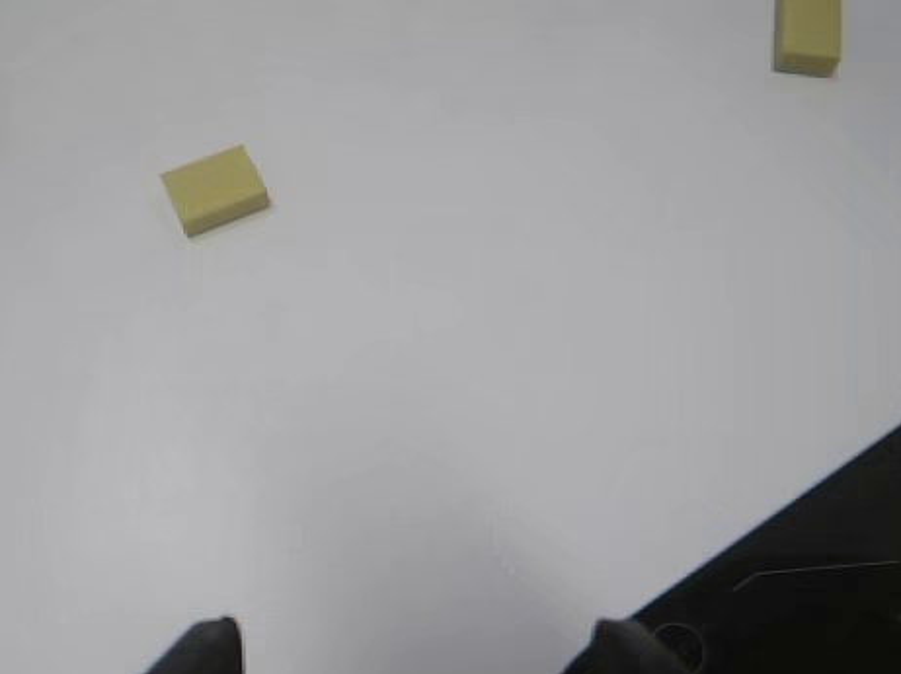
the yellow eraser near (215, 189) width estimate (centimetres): 3.1
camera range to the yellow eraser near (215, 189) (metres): 0.336
